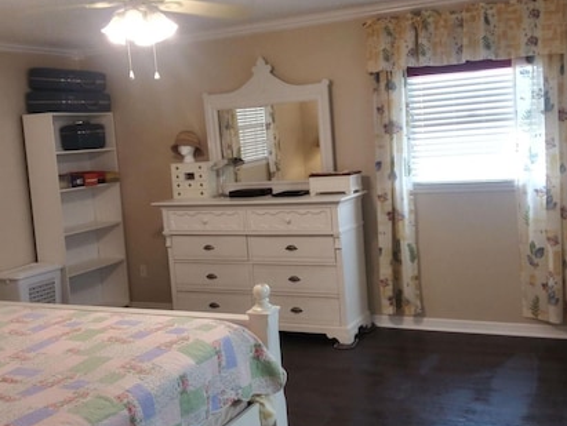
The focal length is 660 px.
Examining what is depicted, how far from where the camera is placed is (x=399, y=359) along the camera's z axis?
14.0ft

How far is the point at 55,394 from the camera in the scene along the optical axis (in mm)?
2194

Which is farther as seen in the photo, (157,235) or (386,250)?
(157,235)

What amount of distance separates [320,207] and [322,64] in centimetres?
116

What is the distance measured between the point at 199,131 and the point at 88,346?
308 cm

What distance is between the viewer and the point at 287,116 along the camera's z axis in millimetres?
5126

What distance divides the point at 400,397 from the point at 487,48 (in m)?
2.31

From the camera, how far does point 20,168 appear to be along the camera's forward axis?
5305mm

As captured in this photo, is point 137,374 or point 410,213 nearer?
point 137,374

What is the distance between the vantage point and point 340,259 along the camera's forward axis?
4.53 meters

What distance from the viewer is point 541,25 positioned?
13.7 ft

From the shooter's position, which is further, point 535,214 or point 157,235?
point 157,235

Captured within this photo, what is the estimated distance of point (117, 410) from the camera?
2101 mm

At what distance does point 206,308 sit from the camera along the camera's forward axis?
5054 millimetres

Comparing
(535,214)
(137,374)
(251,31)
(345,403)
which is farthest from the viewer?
(251,31)

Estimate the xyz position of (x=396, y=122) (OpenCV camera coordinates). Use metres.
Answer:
(0.80, -0.64, 4.67)

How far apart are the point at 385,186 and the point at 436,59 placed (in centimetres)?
94

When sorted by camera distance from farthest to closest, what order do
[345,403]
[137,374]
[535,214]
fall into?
1. [535,214]
2. [345,403]
3. [137,374]

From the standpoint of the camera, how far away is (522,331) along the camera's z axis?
4.54m

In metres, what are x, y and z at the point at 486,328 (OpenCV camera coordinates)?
(1.43, 0.82, 4.66)

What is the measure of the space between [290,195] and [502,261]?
5.24 ft

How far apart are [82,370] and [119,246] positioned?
356 cm

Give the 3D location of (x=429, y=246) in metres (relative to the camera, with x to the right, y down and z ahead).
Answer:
(1.05, 0.24, 4.77)
